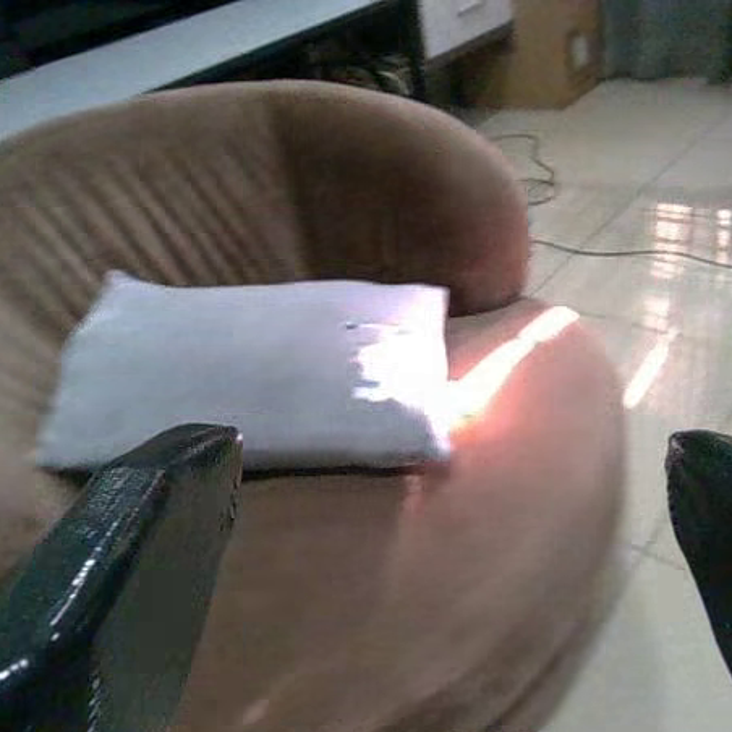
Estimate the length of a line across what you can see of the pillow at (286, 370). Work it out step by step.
Actual span ~ 38.5 cm
Endpoints: (62, 370), (446, 370)
Span in the image = 446 - 62 = 384 px
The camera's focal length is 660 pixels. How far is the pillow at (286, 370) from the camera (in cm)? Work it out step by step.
Distance = focal length * actual span / span in the image = 660 * 38.5 / 384 = 66.2 cm
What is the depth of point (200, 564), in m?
0.09
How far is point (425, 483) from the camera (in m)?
0.63
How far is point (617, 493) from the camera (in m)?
0.69
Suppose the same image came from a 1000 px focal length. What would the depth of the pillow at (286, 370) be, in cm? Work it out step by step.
Distance = focal length * actual span / span in the image = 1000 * 38.5 / 384 = 100.3 cm
